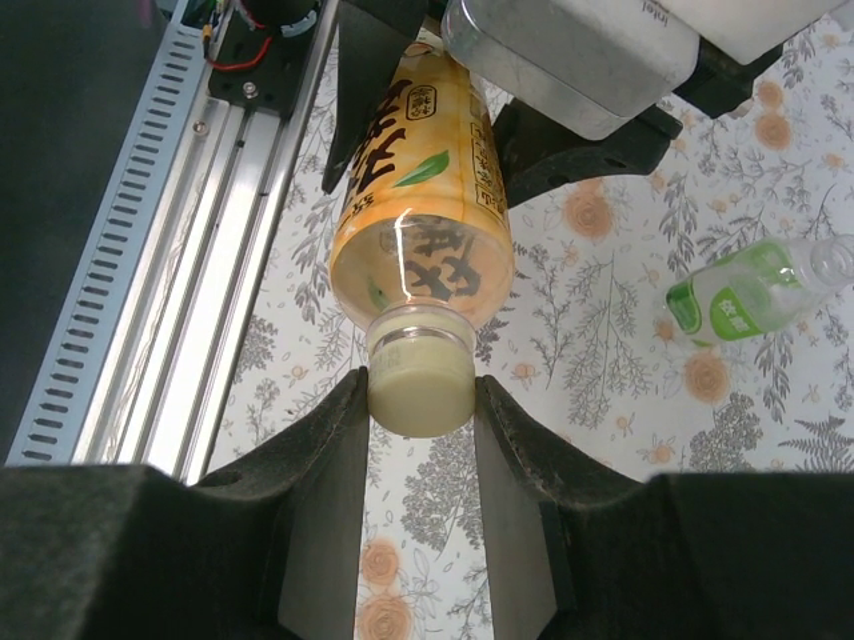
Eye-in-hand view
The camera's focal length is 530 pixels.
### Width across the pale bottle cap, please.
2.8cm

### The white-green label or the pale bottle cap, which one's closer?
the pale bottle cap

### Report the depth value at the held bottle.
15.5cm

